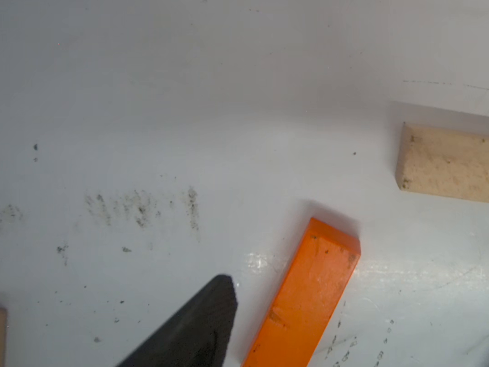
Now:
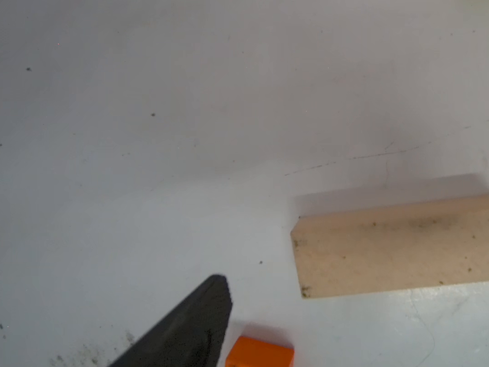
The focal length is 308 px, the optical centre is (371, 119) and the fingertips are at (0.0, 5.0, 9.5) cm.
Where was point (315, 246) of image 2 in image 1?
[427, 146]
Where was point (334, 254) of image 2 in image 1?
[441, 156]
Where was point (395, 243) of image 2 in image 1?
out of view
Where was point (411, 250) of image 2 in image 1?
out of view
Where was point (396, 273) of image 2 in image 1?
[486, 186]
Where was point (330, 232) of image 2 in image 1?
[445, 137]
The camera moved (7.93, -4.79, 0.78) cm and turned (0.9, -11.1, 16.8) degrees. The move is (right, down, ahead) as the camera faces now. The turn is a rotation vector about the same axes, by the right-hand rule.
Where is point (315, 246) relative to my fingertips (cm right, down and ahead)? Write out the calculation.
Match in image 1: (427, 146)
Lens distortion: small
Corrected for the turn = (427, 146) rotated by (-0.9, 11.1, -16.8) degrees = (498, 125)
Disparity in x = 498 - 315 = 183 px
Pixels from centre = 498 - 371 = 127 px
Depth = (focal length * move right - pixels from centre * move ahead) / disparity = (308 * 7.93 - 127 * 0.78) / 183 = (2442.44 - 99.06) / 183 = 2343.38 / 183 = 12.8 cm
Right of the camera: about -2.3 cm
Down from the camera: about 4.9 cm
From the fingertips = (right, down, depth) - fingertips = (-2.3, 4.9, 12.8) - (0.0, 5.0, 9.5) = (-2.3, -0.1, 3.3) cm
Would closing now pinch that exact spot? no
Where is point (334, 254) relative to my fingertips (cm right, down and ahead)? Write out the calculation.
Match in image 1: (441, 156)
Lens distortion: small
Corrected for the turn = (441, 156) rotated by (-0.9, 11.1, -16.8) degrees = (516, 131)
Disparity in x = 516 - 334 = 182 px
Pixels from centre = 516 - 371 = 145 px
Depth = (focal length * move right - pixels from centre * move ahead) / disparity = (308 * 7.93 - 145 * 0.78) / 182 = (2442.44 - 113.1) / 182 = 2329.34 / 182 = 12.8 cm
Right of the camera: about -1.5 cm
Down from the camera: about 5.2 cm
From the fingertips = (right, down, depth) - fingertips = (-1.5, 5.2, 12.8) - (0.0, 5.0, 9.5) = (-1.5, 0.2, 3.3) cm
Would closing now pinch that exact spot? no
